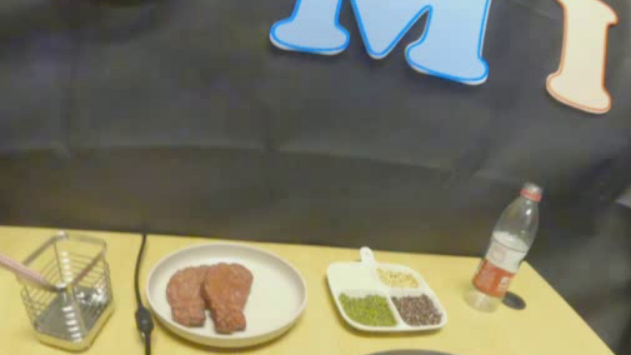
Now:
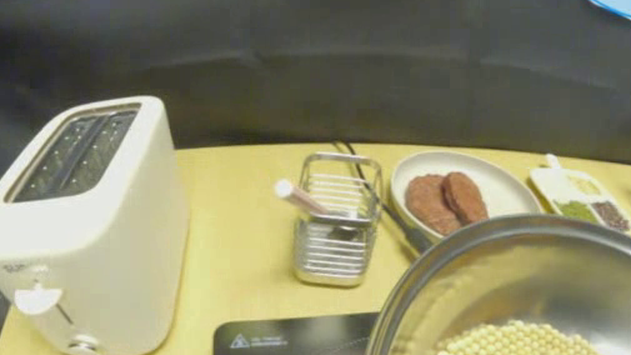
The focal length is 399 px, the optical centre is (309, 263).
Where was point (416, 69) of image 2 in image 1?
[205, 160]
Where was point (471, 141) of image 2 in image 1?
[267, 235]
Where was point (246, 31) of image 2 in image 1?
[62, 126]
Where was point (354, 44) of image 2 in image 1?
[146, 138]
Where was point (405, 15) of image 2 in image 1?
[191, 108]
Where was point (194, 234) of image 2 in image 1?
out of view
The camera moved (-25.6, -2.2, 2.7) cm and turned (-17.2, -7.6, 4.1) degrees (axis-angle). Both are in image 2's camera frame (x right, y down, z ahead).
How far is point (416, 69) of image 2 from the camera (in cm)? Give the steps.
Match in image 1: (205, 160)
Lens distortion: too large to triangulate
Depth: about 49.2 cm
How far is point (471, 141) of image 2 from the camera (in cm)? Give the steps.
Match in image 1: (267, 235)
Lens distortion: too large to triangulate
Depth: about 60.4 cm
